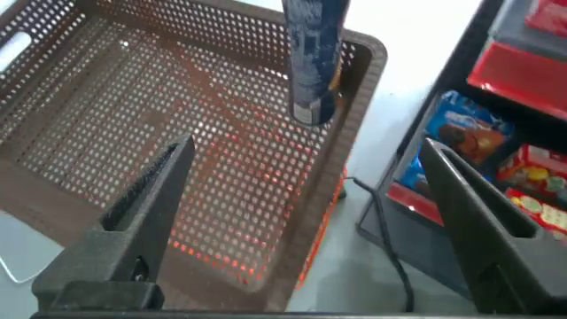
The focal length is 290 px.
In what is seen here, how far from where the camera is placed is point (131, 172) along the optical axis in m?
0.40

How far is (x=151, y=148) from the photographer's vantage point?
0.41 meters

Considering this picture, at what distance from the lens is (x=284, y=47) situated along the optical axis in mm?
401

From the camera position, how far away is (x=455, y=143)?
646mm
